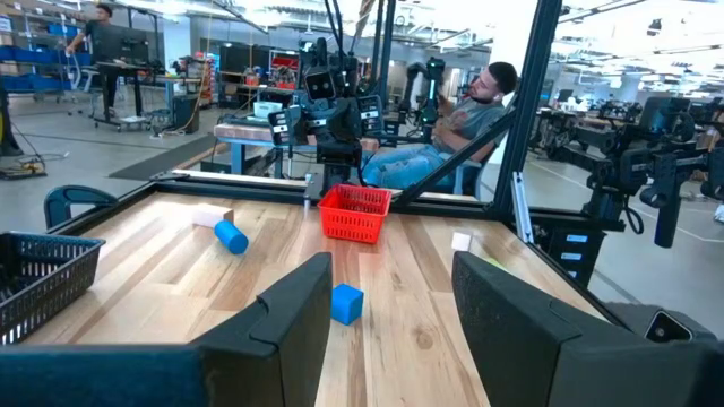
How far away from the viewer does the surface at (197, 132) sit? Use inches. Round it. About 190in from the camera.
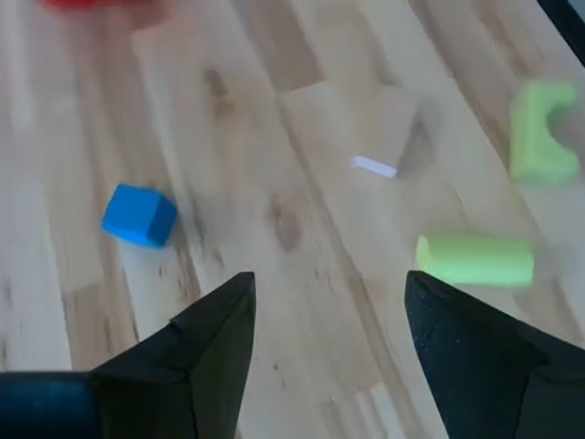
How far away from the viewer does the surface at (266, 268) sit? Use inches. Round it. About 10in from the camera.
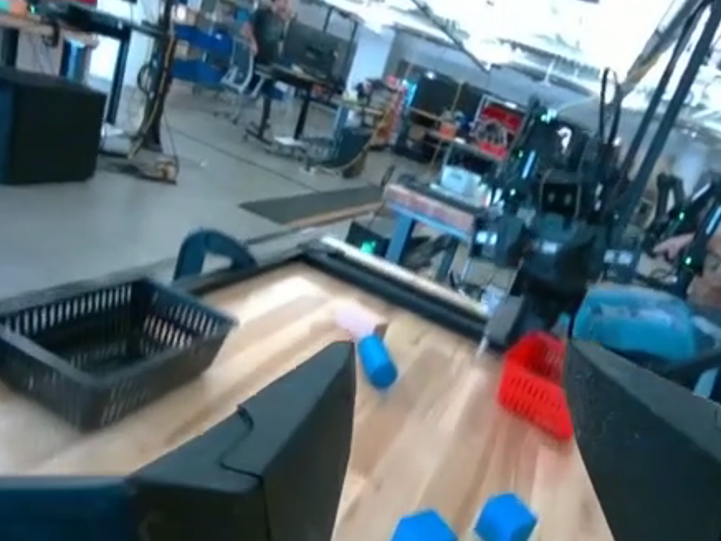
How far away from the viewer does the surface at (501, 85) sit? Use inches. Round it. About 171in from the camera.
